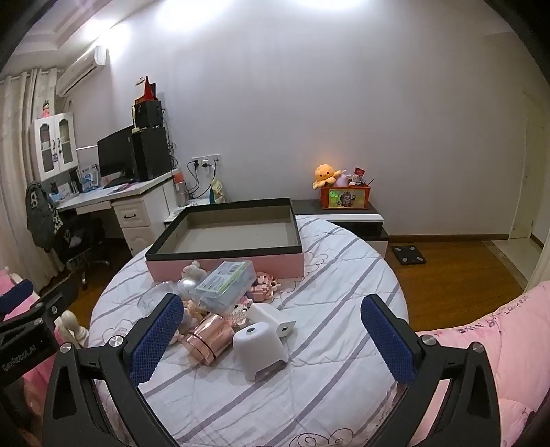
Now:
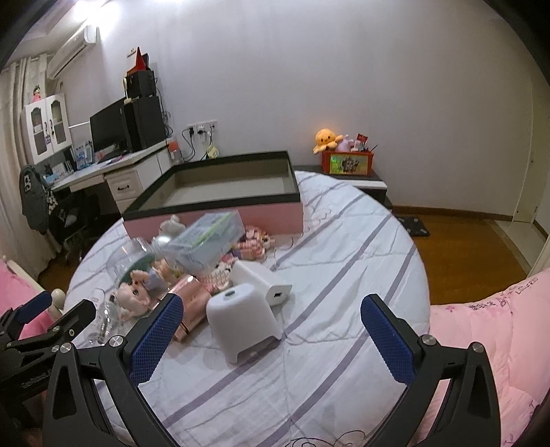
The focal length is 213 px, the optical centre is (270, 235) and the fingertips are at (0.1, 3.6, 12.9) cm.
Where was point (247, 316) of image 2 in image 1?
[263, 346]
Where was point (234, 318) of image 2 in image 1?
[253, 347]
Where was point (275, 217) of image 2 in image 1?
[281, 264]
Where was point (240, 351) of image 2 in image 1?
[257, 371]
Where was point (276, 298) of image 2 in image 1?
[283, 332]
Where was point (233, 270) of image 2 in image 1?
[249, 310]
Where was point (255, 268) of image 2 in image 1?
[266, 308]
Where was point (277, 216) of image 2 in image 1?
[282, 263]
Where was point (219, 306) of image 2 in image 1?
[243, 339]
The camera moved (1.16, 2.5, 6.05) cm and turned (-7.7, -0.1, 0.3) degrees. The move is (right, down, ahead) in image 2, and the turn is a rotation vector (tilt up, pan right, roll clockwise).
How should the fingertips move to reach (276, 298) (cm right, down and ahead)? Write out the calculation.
Match in image 1: (283, 332)
Lens distortion: small
Corrected for the turn = (283, 332) rotated by (7.7, 0.1, -0.3) degrees = (283, 299)
Parallax in x = 283 - 276 = 7 px, too small to triangulate
Estimated depth ≈ 19.2 cm
Right of the camera ≈ 0.5 cm
Down from the camera ≈ 5.9 cm
From the fingertips = (right, down, depth) - fingertips = (0.5, 5.9, 19.2) - (0.1, 3.6, 12.9) = (0.4, 2.3, 6.3) cm
Between the fingers? no
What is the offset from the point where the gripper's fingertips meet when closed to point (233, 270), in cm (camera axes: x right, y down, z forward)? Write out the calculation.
Match in image 1: (249, 310)
Lens distortion: small
Corrected for the turn = (249, 310) rotated by (7.7, 0.1, -0.3) degrees = (250, 279)
Parallax in x = 250 - 233 = 17 px
Pixels from centre = 250 - 270 = -20 px
Depth = (focal length · move right - pixels from centre · move ahead) / parallax = (213 · 1.16 - (-20) · 6.05) / 17 = (247.08 - (-121)) / 17 = 368.08 / 17 = 21.7 cm
Right of the camera ≈ -3.9 cm
Down from the camera ≈ 3.6 cm
From the fingertips = (right, down, depth) - fingertips = (-3.9, 3.6, 21.7) - (0.1, 3.6, 12.9) = (-4.0, 0.0, 8.8) cm
Between the fingers? no
